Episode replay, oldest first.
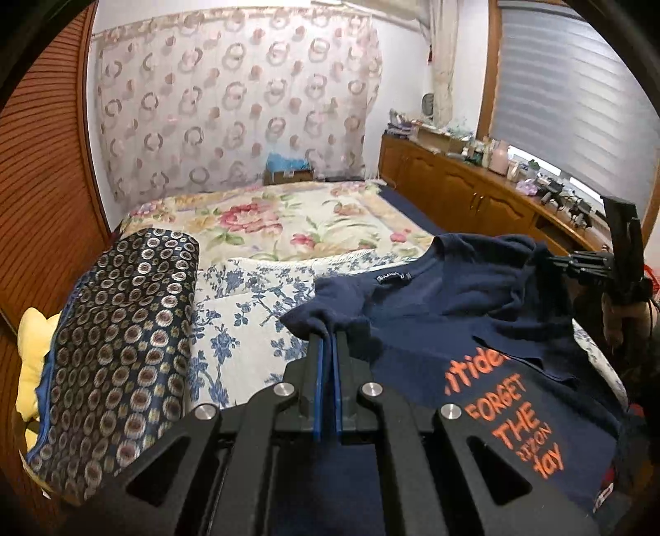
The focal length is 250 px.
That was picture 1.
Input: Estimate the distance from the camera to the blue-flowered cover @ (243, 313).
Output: 0.3 m
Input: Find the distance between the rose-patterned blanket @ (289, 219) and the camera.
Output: 1.1 m
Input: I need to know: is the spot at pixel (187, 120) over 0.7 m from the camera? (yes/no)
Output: yes
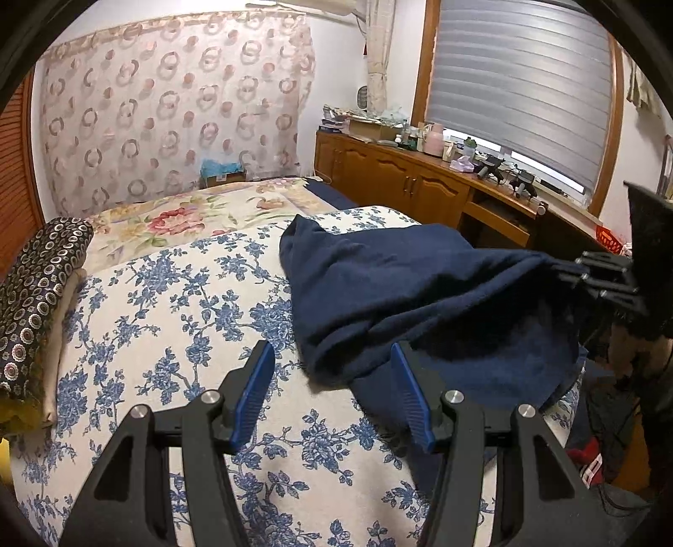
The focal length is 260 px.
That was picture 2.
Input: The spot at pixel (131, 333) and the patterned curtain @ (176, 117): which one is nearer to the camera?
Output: the spot at pixel (131, 333)
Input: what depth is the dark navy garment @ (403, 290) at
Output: 0.2 m
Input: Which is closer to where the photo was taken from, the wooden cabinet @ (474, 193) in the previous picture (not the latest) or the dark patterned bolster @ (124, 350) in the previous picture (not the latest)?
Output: the dark patterned bolster
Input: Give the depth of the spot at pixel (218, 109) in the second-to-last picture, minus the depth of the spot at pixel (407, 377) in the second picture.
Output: 1.3 m
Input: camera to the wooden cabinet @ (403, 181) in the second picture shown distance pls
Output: 1.5 m
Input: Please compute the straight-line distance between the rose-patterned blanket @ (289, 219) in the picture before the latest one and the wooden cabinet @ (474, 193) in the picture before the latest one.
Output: 1.1 m
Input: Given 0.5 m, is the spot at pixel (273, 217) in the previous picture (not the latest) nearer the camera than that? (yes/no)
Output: no
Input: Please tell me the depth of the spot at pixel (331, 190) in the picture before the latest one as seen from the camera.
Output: 1.3 m
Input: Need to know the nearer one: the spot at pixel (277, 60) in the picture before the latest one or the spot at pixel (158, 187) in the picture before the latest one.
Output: the spot at pixel (277, 60) in the picture before the latest one
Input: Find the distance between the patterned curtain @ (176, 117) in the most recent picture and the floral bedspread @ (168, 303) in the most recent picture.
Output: 1.9 m
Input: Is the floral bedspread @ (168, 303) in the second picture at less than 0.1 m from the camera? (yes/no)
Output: no
